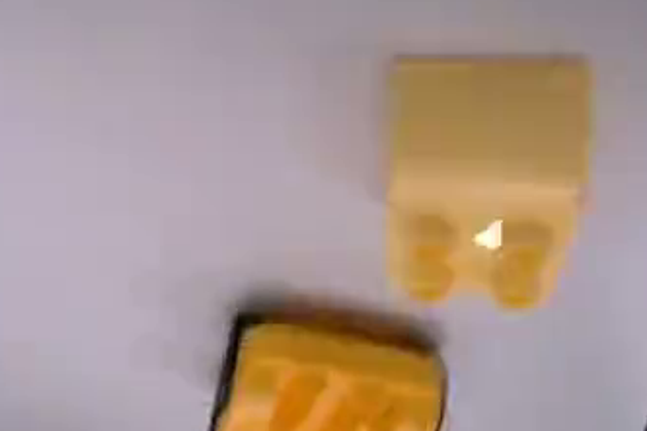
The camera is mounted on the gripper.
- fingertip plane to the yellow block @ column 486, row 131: 0.041 metres
